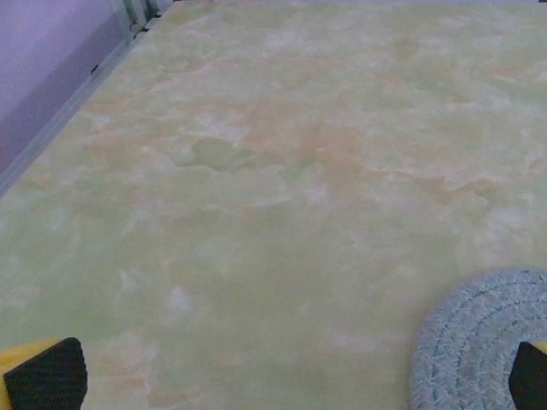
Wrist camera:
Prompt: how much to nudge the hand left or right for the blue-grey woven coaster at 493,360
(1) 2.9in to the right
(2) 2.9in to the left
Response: 1

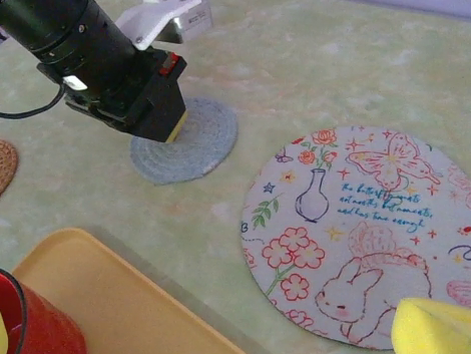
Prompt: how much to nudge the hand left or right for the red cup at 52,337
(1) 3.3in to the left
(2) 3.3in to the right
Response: 1

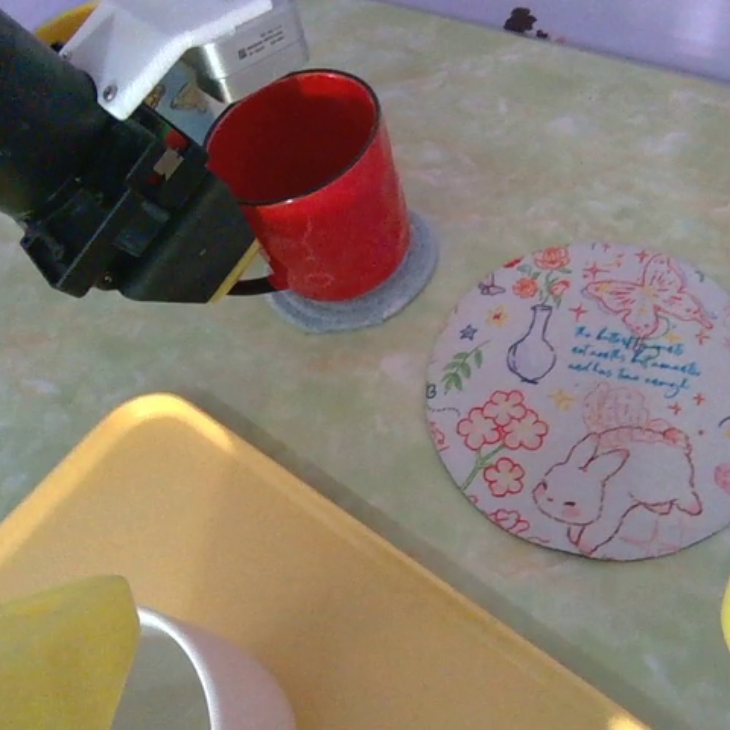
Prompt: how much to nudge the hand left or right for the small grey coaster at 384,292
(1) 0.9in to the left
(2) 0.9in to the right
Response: 1

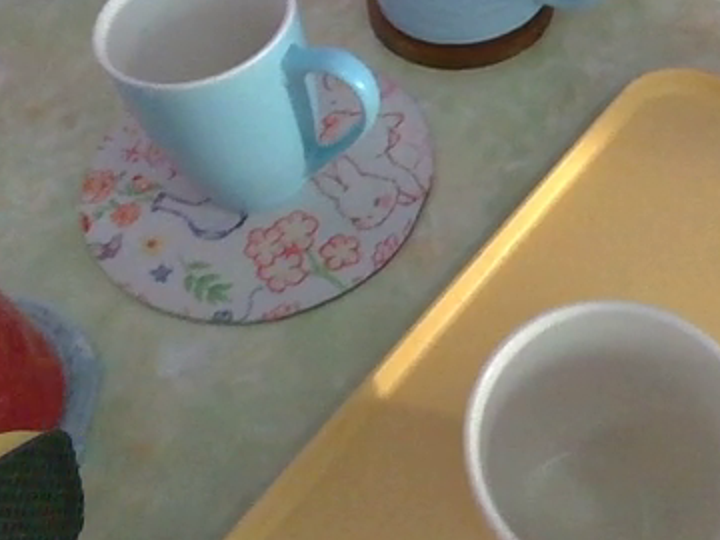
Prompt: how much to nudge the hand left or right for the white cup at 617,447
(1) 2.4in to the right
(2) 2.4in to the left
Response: 1

